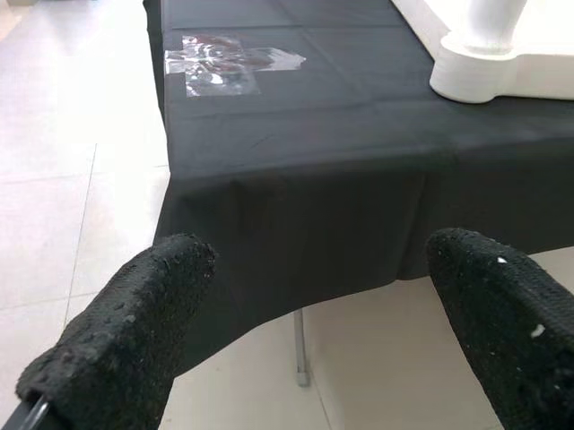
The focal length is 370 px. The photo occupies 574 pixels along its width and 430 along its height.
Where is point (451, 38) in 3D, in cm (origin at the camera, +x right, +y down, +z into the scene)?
(14.4, -15.7, 32.4)

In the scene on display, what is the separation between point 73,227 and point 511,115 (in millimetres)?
1079

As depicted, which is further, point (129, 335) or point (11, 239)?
point (11, 239)

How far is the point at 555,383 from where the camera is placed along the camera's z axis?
6.2 cm

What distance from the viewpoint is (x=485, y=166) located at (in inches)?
11.10

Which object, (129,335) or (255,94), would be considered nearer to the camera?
(129,335)

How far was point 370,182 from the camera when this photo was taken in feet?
0.872

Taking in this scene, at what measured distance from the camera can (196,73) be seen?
0.352 metres

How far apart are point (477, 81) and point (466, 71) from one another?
1.3 centimetres

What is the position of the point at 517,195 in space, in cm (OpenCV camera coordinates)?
(19.2, -1.5, 30.6)

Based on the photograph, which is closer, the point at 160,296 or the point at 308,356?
the point at 160,296

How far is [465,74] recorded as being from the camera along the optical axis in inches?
12.31

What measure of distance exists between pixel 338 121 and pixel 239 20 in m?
0.251

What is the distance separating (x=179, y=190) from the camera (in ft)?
0.781

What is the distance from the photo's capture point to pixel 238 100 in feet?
1.038

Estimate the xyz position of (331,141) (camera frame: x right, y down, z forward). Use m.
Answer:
(0.031, -0.055, 0.276)

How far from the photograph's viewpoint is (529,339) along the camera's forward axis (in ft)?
0.207

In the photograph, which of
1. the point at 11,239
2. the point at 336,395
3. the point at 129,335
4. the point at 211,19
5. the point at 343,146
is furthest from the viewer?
the point at 11,239

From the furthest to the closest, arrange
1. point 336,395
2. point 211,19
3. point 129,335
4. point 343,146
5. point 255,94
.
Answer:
point 336,395, point 211,19, point 255,94, point 343,146, point 129,335

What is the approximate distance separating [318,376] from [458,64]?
0.720 meters

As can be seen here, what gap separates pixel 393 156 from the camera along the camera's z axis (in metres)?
0.269

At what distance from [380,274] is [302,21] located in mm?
331

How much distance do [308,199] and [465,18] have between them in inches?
8.60
